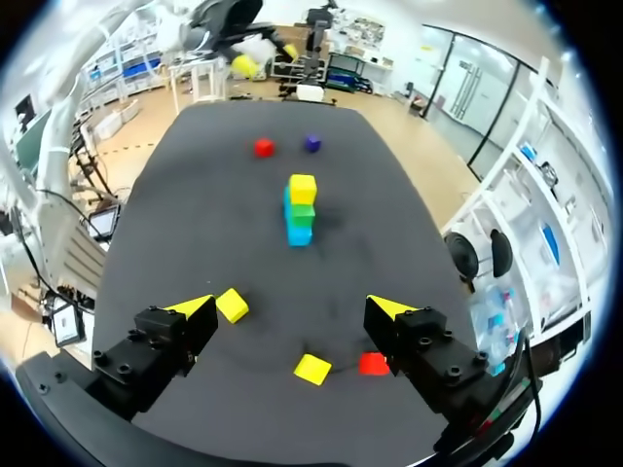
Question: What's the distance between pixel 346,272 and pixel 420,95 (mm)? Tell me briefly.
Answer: The actual distance between pixel 346,272 and pixel 420,95 is close to 4402 mm.

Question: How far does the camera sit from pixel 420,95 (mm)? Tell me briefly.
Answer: In this image, the depth of pixel 420,95 is roughly 2916 mm.

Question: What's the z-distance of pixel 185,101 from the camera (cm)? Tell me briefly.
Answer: The distance between the lens and pixel 185,101 is 233.2 cm.

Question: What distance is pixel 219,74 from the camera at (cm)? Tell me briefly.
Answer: Pixel 219,74 appears at a camera distance of 207.5 cm.

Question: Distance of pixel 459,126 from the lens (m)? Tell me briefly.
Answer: Pixel 459,126 is at a depth of 2.309 m.

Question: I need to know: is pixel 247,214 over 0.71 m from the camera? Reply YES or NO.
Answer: NO

